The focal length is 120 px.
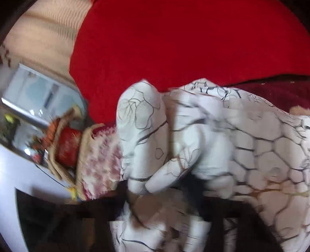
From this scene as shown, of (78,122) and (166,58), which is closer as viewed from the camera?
(166,58)

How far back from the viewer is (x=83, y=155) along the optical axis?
780mm

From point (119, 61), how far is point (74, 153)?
2.537 feet

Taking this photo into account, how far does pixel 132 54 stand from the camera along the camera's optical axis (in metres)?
0.310

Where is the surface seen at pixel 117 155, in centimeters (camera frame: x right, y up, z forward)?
(-12.6, -9.5, 38.8)

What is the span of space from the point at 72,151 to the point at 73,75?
55.2cm

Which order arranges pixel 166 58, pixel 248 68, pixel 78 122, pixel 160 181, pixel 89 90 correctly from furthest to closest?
1. pixel 78 122
2. pixel 89 90
3. pixel 166 58
4. pixel 248 68
5. pixel 160 181

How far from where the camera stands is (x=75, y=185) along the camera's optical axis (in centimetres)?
71.5

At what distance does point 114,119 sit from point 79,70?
0.379 metres

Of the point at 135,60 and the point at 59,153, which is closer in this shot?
the point at 135,60

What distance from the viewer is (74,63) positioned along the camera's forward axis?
56.0 centimetres

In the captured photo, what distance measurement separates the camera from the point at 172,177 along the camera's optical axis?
0.249ft

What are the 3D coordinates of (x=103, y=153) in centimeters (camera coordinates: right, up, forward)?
(-23.2, -12.2, 51.0)

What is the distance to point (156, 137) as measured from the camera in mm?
87

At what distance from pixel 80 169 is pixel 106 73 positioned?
0.707 meters

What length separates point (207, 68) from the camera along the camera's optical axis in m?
0.212

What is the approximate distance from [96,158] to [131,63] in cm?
48.8

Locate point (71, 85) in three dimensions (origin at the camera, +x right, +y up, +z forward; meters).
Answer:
(-0.886, 0.457, 1.036)

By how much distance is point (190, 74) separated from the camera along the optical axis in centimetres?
24.5

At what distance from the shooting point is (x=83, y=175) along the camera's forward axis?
67.8 centimetres

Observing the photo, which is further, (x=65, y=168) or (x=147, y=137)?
(x=65, y=168)

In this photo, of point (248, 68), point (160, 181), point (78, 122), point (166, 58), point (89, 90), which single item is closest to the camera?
point (160, 181)

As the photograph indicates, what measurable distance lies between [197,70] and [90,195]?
66.2 centimetres
